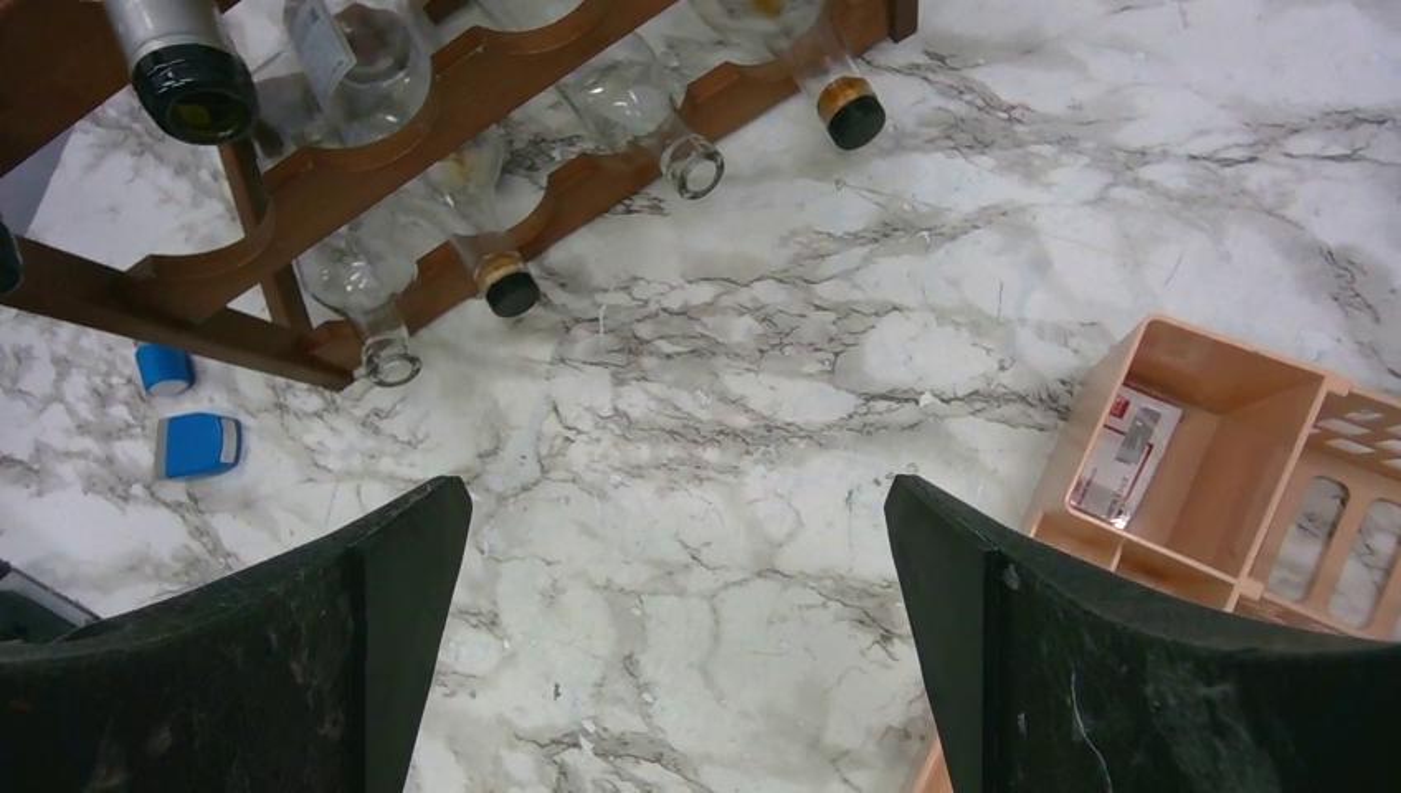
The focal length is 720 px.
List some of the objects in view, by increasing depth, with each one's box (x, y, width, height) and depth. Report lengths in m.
1. black plastic object: [132, 43, 126, 102], 0.196 m
2. black plastic object: [828, 94, 58, 56], 0.356 m
3. clear glass bottle: [479, 0, 246, 200], 0.382 m
4. black plastic object: [486, 271, 54, 48], 0.390 m
5. clear glass bottle: [284, 0, 149, 147], 0.410 m
6. clear glass bottle: [296, 203, 125, 184], 0.420 m
7. clear glass bottle: [425, 126, 115, 191], 0.438 m
8. blue plastic object: [155, 413, 88, 66], 0.476 m
9. blue plastic object: [135, 344, 60, 52], 0.494 m
10. brown wooden wine rack: [0, 0, 917, 388], 0.516 m

